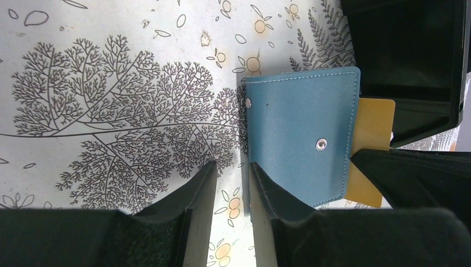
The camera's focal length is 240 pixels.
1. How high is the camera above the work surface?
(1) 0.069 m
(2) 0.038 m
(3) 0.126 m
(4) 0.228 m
3
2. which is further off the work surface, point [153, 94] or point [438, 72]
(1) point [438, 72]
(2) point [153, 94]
1
